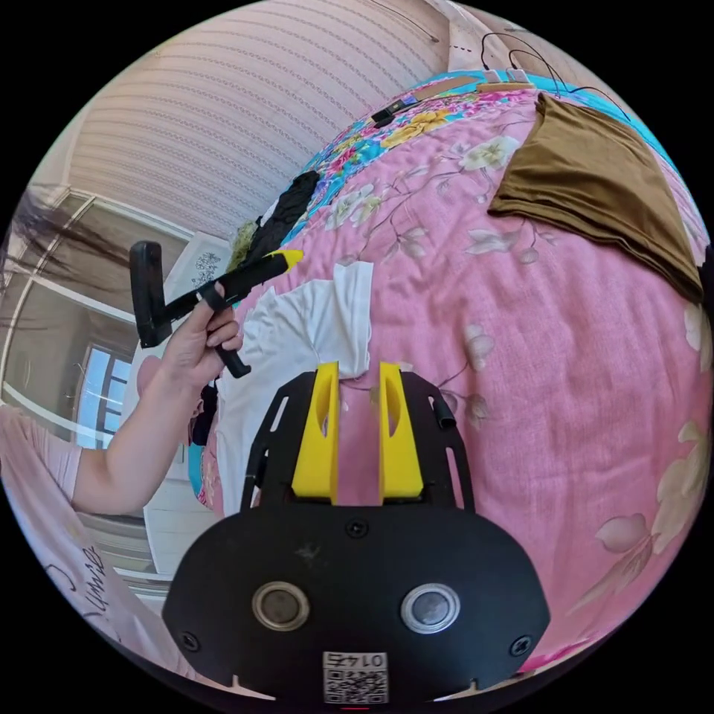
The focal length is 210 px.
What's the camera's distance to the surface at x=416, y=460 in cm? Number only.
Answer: 6.7
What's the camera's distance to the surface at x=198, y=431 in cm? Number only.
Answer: 71.1
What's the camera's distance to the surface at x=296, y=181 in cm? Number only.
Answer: 78.4
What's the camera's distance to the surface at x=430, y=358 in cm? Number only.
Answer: 19.3
